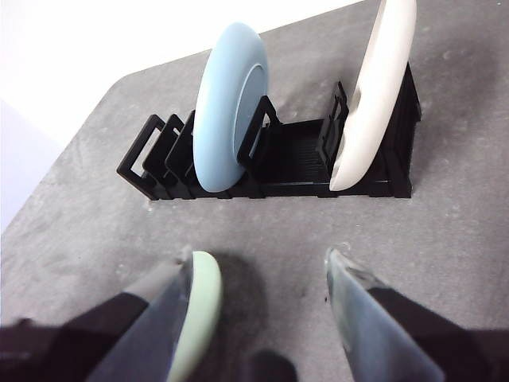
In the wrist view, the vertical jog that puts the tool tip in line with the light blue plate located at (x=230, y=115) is 1.2cm up.
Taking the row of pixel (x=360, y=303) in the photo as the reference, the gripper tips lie above it.
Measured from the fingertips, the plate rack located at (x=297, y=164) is 33.5cm away.
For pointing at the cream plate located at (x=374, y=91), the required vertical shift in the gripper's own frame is up.
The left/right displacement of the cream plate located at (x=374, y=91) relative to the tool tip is 8.1cm right.
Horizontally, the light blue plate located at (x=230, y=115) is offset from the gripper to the left.
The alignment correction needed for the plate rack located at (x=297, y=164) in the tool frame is 4.9cm right and 6.3cm down.
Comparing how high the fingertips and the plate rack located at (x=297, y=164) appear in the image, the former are lower.
